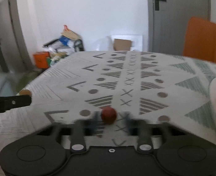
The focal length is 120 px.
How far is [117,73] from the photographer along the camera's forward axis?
0.280 meters

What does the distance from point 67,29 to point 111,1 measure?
0.840 metres

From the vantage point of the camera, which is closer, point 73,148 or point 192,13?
point 73,148

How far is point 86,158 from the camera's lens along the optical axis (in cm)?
4.9

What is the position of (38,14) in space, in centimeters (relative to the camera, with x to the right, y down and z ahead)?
(-138.8, -143.2, 162.0)

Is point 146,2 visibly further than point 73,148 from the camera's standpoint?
Yes

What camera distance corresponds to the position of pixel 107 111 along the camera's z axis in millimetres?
147

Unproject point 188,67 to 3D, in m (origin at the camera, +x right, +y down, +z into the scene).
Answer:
(0.230, -0.057, 0.272)

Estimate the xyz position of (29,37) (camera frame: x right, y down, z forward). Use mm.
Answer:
(-1751, -1103, 1934)

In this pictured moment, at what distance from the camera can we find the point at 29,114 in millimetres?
197

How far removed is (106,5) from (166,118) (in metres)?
1.645

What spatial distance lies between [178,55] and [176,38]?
0.803ft

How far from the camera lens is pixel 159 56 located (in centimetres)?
34.1

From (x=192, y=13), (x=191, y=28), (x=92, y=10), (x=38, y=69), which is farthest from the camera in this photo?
(x=38, y=69)

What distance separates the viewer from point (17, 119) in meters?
0.188

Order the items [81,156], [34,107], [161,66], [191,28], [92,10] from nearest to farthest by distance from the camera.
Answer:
[81,156]
[34,107]
[161,66]
[191,28]
[92,10]

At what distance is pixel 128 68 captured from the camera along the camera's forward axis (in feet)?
0.969

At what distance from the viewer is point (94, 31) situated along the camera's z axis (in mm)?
1593

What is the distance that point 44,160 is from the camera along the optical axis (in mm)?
42

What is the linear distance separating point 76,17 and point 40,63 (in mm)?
1258

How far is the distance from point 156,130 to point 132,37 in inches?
62.28

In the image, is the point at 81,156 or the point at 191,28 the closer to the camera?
the point at 81,156

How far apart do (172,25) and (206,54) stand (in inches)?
39.33
